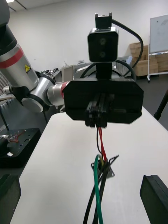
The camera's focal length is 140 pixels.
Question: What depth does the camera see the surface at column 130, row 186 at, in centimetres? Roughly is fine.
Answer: The depth is 46cm.

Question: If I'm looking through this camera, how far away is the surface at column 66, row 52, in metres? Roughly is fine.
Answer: Around 4.49m.

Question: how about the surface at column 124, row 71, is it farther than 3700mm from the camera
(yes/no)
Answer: Yes

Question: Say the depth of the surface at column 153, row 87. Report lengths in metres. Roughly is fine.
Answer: 3.73m from the camera.

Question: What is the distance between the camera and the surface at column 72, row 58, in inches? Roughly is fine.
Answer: It's roughly 179in from the lens.

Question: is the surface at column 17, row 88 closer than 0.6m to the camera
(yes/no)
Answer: Yes

